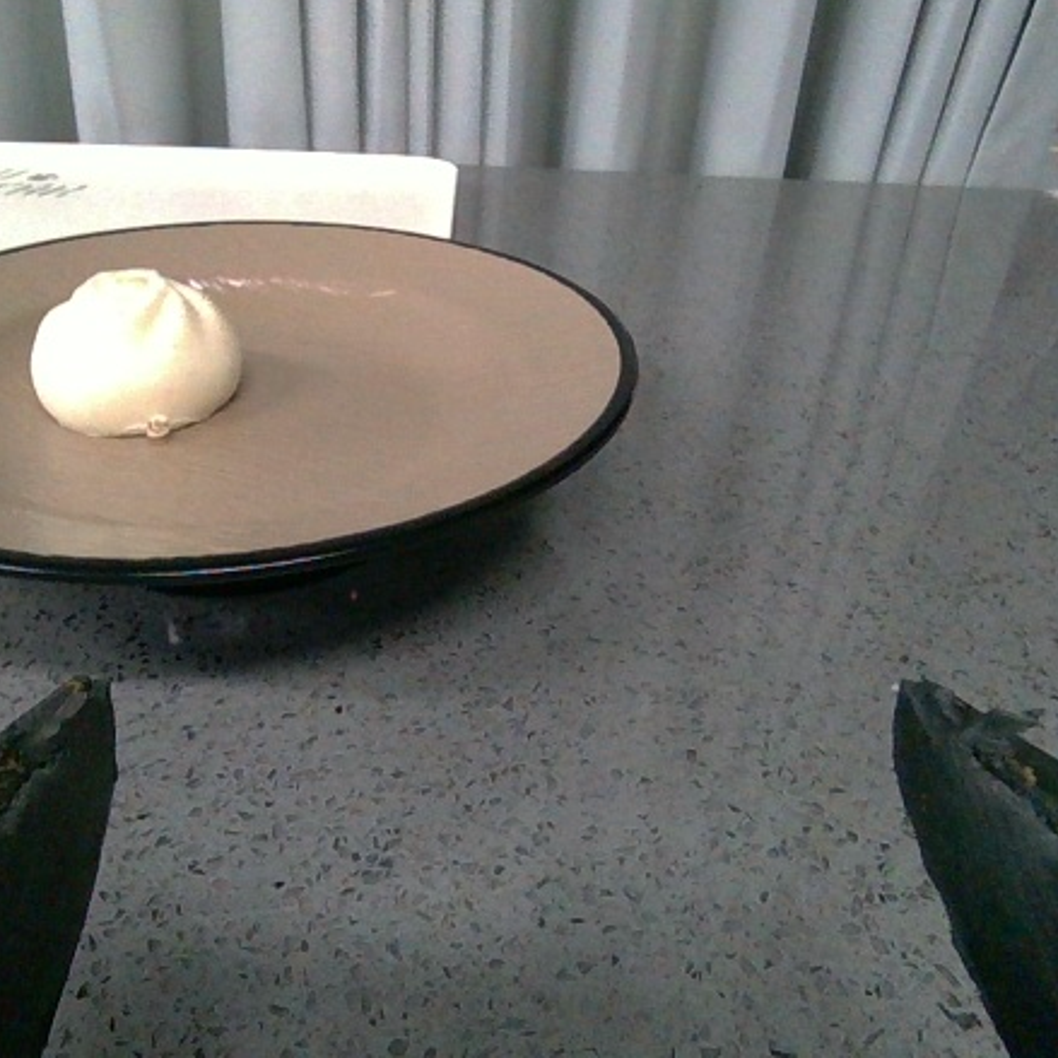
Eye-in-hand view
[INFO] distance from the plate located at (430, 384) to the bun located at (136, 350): 0.089 metres
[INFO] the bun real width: 0.056 metres
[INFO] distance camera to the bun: 0.248 metres
